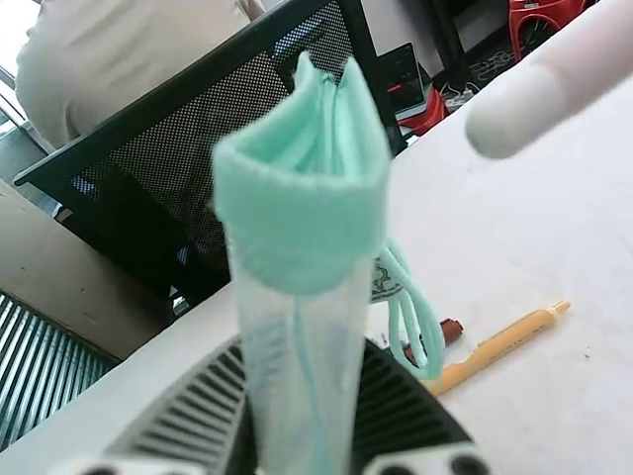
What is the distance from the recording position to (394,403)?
0.305 ft

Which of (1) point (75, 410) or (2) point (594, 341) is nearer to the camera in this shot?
(2) point (594, 341)

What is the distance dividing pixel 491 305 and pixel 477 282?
0.03m

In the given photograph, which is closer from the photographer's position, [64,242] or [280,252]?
[280,252]

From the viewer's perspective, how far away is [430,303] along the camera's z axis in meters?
0.33

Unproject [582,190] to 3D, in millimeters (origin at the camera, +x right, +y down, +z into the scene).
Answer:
(201, -37, 340)

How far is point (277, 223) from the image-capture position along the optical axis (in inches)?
2.90

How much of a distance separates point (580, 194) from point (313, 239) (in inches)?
13.09

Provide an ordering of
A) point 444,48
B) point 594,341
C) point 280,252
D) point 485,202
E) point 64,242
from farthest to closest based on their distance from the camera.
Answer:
point 444,48 > point 64,242 > point 485,202 > point 594,341 > point 280,252

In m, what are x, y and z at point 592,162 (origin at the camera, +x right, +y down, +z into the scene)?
(0.219, -0.060, 0.357)

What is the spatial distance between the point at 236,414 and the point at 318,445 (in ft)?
0.06

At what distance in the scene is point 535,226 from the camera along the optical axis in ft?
1.11

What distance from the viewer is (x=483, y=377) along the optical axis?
0.27 m

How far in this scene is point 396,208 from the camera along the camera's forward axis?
450mm

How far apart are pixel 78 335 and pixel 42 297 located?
0.386 feet

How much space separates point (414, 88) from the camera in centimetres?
126.7

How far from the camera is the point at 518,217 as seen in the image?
1.163ft

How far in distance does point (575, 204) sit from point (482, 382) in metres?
0.16

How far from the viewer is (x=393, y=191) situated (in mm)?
475

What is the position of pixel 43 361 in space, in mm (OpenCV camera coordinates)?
(-577, 258, 940)

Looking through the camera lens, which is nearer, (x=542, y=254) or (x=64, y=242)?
(x=542, y=254)

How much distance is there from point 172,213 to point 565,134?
1.697 feet

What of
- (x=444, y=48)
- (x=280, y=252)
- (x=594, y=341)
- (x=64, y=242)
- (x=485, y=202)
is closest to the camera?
(x=280, y=252)
